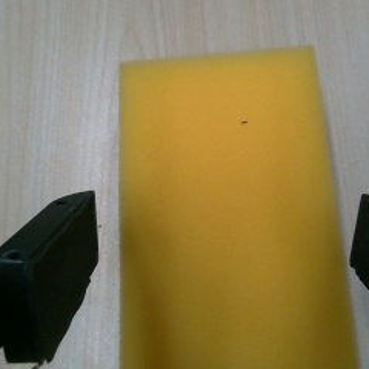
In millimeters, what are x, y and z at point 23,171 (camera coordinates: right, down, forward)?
(-73, -6, 154)

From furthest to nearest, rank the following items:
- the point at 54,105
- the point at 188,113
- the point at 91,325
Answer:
the point at 54,105 > the point at 91,325 > the point at 188,113

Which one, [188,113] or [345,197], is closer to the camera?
[188,113]

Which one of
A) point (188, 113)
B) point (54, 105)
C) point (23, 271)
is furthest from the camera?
point (54, 105)

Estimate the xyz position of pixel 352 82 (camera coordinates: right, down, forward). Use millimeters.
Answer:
(75, -46, 147)

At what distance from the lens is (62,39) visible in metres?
0.168

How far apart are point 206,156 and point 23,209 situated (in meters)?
0.103

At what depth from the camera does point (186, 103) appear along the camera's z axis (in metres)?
0.102

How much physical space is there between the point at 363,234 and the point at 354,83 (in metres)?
0.093

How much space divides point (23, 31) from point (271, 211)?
16.1cm

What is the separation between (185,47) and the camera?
160 millimetres

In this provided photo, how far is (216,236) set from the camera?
8.0 centimetres

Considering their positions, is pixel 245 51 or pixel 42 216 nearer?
pixel 42 216

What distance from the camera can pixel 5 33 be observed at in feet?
0.563

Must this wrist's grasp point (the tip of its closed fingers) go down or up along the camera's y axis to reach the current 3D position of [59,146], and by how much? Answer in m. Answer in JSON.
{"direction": "up", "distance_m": 0.024}

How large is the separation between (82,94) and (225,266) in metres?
0.118

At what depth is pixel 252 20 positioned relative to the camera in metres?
0.159

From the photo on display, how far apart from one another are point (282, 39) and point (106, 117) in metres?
0.090

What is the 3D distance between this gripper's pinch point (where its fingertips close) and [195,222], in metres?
0.032

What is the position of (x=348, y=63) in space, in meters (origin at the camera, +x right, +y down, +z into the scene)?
(0.074, -0.055, 0.149)

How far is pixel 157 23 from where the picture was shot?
0.164 meters

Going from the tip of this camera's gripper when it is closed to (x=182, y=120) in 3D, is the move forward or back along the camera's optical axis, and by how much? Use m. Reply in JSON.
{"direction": "back", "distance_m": 0.018}

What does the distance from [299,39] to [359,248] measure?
0.111m

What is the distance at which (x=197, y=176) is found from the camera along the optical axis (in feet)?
0.274

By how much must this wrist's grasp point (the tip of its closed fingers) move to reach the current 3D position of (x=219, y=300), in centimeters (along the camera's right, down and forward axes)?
(-0.3, 2.0, -3.5)

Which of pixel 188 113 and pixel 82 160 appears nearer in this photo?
pixel 188 113

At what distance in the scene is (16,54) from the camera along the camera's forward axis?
0.552ft
